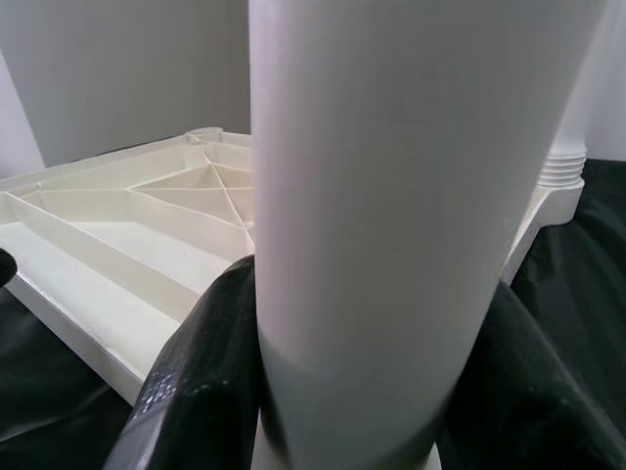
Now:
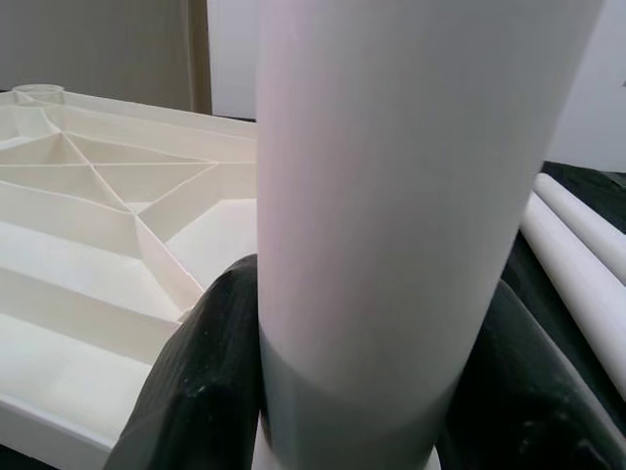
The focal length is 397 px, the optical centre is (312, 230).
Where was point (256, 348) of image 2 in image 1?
on the gripper
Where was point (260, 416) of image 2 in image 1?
on the gripper
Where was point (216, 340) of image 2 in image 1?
on the gripper
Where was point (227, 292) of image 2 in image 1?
on the gripper
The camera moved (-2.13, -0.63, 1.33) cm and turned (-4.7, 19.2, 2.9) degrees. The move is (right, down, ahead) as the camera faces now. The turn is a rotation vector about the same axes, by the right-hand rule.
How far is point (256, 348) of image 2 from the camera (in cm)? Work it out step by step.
Same point in image 1: it moves with the camera, so can't triangulate
Depth by eye ~ 6.3 cm
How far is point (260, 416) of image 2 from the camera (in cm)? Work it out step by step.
Same point in image 1: it moves with the camera, so can't triangulate
Depth by eye ~ 7.0 cm
